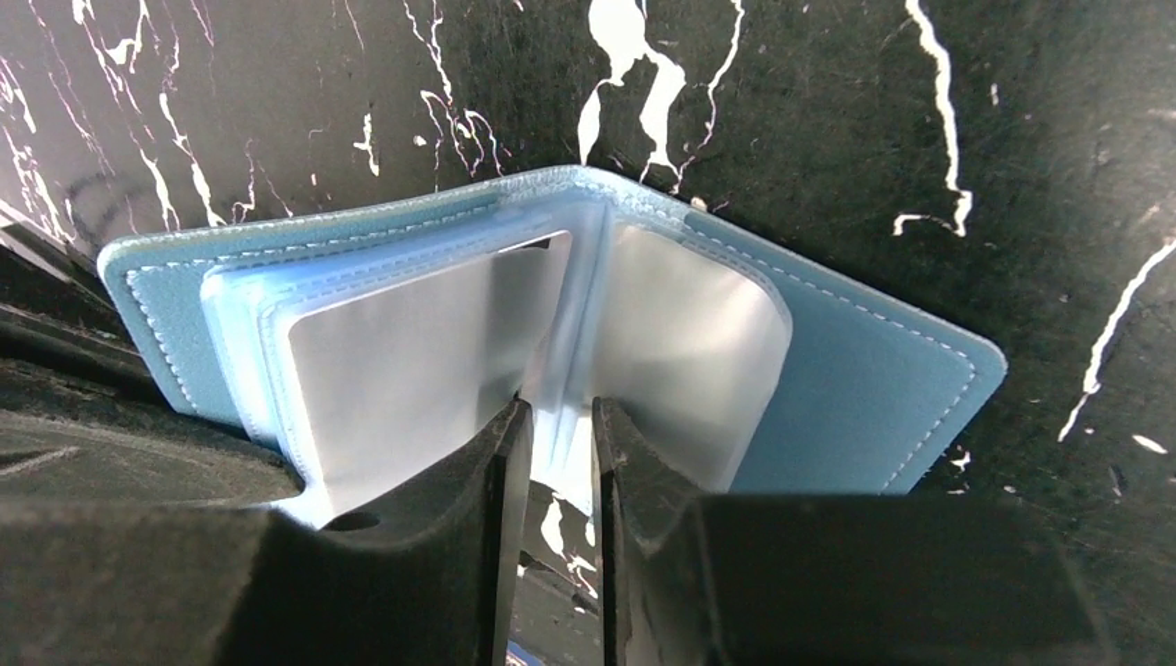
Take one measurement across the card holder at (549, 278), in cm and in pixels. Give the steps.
Actual size ≈ 12.8 cm
Opposite edges: (149, 365), (932, 317)
Size in pixels = √((932 − 149)² + (365 − 317)²) = 784 px
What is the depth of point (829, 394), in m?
0.114
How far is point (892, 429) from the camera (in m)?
0.111
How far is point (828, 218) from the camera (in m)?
0.101
